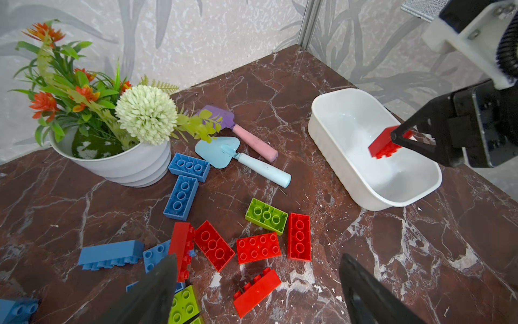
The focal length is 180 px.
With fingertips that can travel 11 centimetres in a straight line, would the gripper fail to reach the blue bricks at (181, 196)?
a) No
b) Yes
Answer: b
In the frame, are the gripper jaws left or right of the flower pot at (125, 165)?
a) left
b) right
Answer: b
